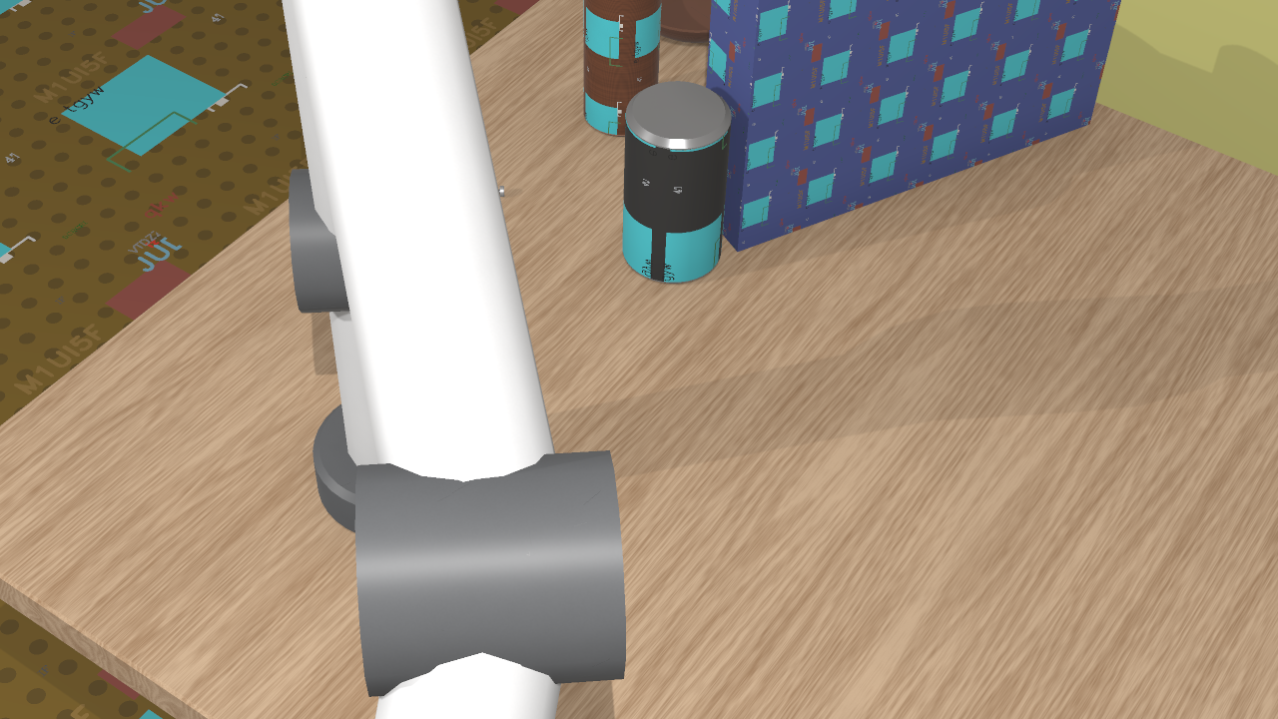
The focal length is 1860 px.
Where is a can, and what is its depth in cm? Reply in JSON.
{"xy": [675, 181], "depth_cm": 115.6}
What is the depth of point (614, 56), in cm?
127.3
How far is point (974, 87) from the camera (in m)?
1.256
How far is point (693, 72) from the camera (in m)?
1.382
